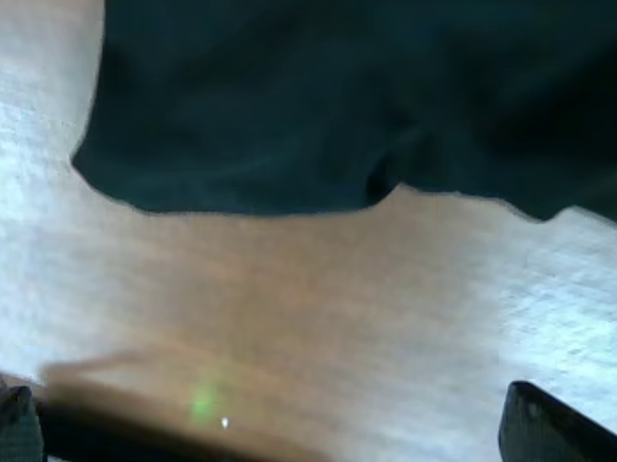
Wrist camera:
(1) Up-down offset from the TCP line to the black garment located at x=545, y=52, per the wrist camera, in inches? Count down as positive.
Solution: -1.8
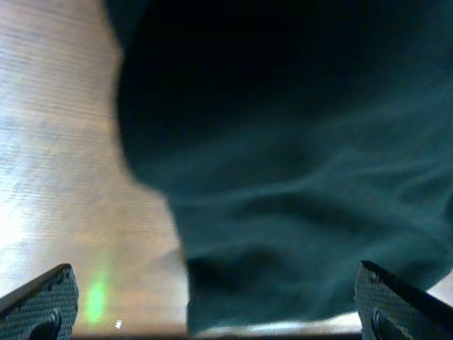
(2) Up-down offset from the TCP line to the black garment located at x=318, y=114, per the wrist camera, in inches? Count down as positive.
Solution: -1.7
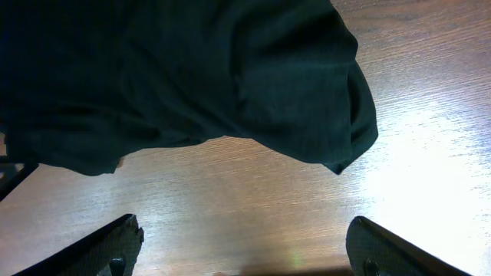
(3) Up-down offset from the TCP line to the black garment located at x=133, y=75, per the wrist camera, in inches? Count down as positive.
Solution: -0.7
